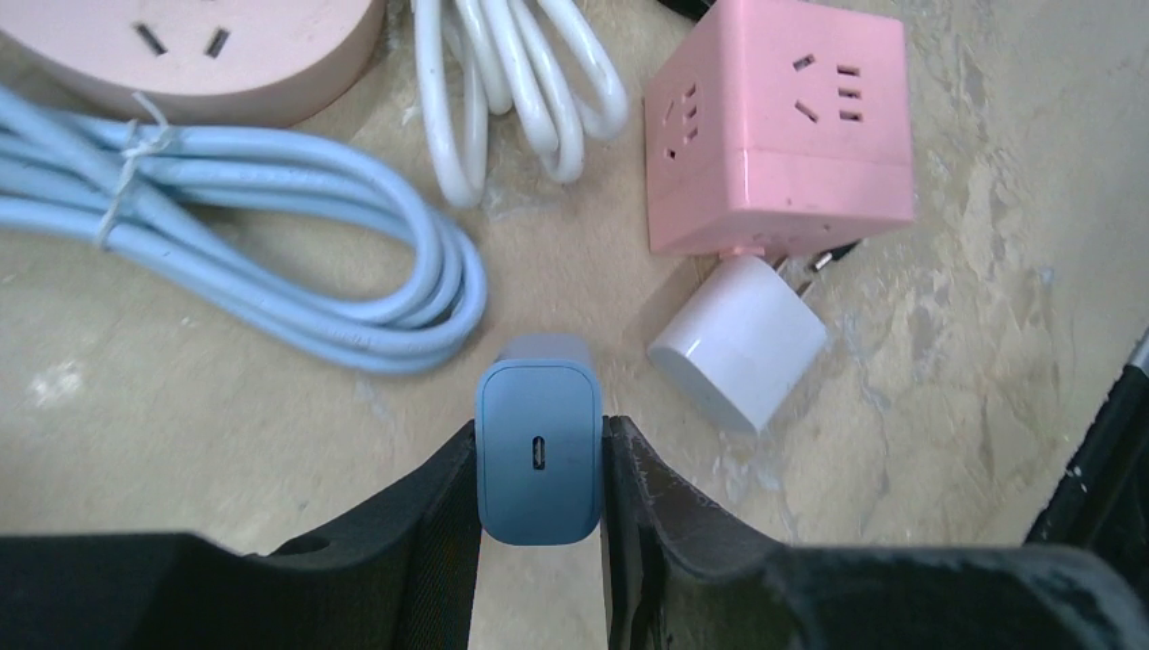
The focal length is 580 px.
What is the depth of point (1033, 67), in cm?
26.2
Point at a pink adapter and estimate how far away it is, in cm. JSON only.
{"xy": [779, 156], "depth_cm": 14.7}
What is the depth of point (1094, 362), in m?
0.260
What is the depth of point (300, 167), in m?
0.148
